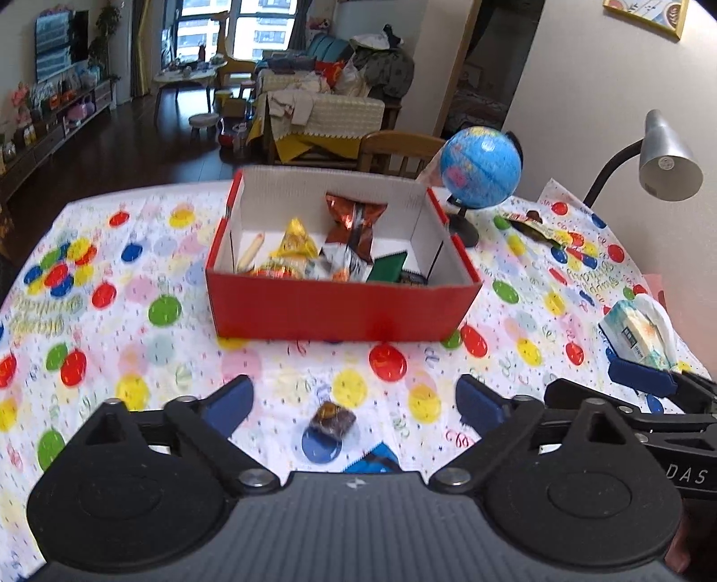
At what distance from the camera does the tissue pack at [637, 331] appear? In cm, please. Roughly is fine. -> 41 cm.
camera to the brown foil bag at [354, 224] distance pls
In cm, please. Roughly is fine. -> 46 cm.
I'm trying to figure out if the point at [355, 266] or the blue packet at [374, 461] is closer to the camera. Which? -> The blue packet at [374, 461].
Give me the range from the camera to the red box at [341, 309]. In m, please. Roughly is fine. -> 0.34 m.
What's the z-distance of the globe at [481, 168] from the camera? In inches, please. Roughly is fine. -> 18 in.
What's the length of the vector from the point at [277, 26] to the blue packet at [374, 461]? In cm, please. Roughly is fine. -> 515 cm.
